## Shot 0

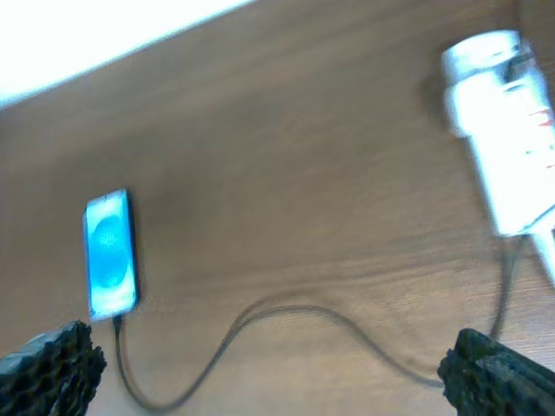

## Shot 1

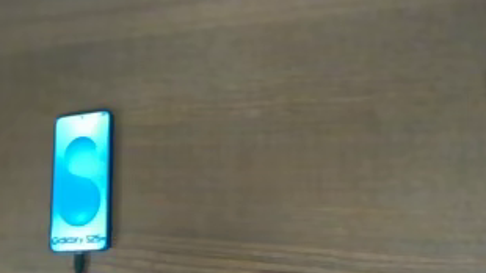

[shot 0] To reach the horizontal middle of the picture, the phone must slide right.
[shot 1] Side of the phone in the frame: left.
